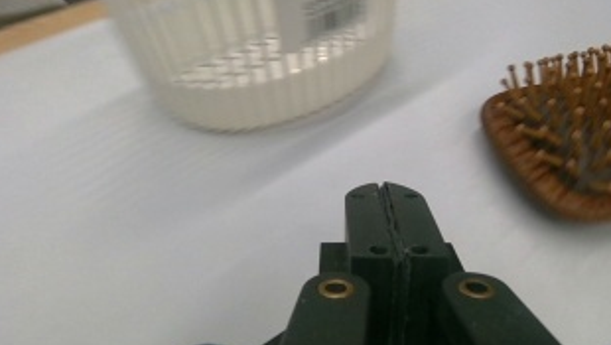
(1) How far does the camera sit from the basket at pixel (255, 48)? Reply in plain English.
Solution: 18.7 centimeters or so.
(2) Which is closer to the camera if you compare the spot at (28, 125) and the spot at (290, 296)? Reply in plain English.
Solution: Pretty sure it's the spot at (290, 296).
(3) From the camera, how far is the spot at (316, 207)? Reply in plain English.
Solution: About 18.7 centimeters from the camera.
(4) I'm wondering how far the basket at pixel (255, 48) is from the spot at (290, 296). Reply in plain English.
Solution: They're about 10.4 centimeters apart.
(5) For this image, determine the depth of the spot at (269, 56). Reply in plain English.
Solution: Maybe 19.1 centimeters.
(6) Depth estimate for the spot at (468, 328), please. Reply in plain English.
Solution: Roughly 5.8 centimeters from the viewpoint.
